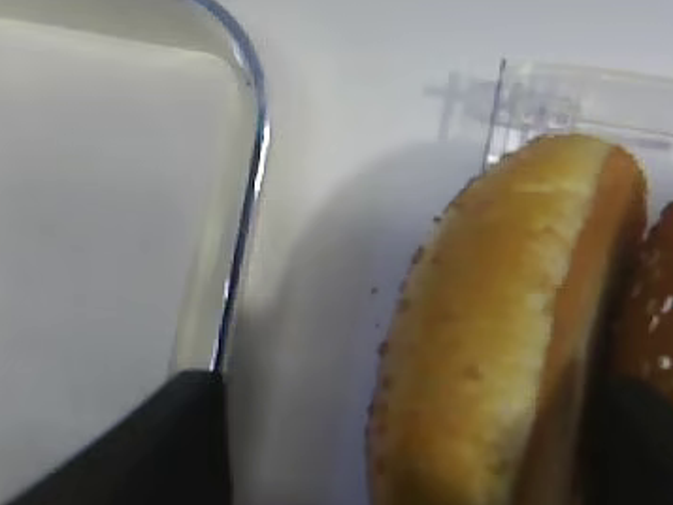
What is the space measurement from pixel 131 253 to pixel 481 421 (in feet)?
0.468

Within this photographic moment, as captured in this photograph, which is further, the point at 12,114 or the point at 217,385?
the point at 12,114

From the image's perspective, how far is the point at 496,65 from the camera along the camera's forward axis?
0.211 metres

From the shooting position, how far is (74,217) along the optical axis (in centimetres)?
24.1

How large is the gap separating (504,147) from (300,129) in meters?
0.050

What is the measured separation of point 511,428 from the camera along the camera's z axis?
4.45 inches

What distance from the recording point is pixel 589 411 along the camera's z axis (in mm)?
126

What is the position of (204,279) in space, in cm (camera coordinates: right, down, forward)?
(-3.2, 0.7, 23.1)

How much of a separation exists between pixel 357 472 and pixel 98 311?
7.7 cm

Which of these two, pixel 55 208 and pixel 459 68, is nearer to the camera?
pixel 459 68

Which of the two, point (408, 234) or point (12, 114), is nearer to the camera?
point (408, 234)

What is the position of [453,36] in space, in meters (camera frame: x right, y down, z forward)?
(0.027, -0.051, 0.213)

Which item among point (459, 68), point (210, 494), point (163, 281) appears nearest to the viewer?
point (210, 494)

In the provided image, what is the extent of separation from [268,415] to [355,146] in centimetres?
6.9

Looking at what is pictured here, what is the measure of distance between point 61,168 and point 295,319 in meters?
0.072

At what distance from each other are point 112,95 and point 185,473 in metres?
0.155

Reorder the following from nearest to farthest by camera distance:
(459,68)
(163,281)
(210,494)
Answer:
(210,494), (459,68), (163,281)

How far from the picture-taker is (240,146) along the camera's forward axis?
228 millimetres

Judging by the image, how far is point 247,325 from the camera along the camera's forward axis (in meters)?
0.229

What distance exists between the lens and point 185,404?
0.352ft

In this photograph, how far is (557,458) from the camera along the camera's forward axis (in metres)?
0.120

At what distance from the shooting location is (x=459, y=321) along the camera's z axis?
11.9cm

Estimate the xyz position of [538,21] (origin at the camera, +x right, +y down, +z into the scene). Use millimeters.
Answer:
(46, -53, 208)
